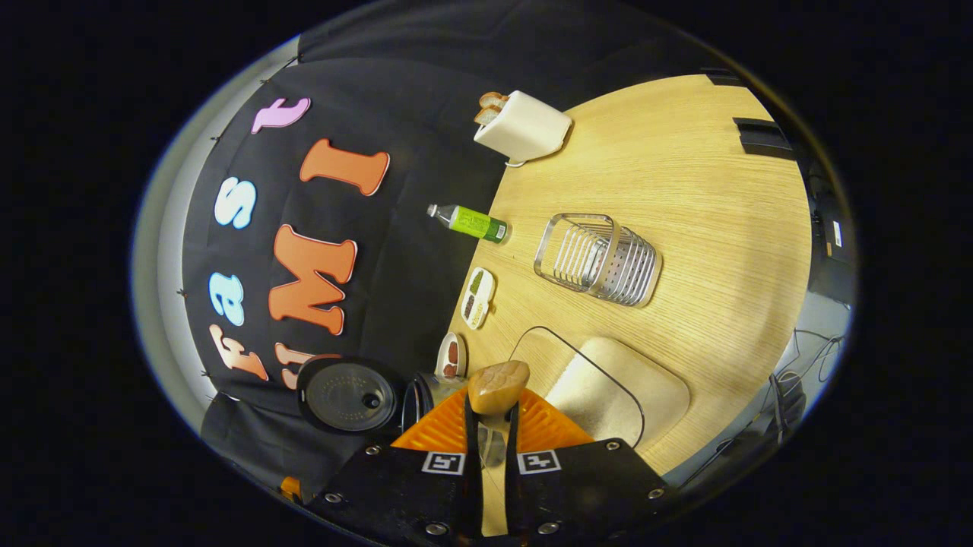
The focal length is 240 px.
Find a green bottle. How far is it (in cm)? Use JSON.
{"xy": [471, 222], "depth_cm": 53.5}
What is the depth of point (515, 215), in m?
0.592
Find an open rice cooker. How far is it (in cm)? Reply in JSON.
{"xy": [426, 391], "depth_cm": 35.2}
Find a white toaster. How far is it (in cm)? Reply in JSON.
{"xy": [524, 125], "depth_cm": 38.0}
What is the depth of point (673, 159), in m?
0.193
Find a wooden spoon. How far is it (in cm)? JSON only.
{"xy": [498, 386], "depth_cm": 10.7}
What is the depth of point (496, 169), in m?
0.779
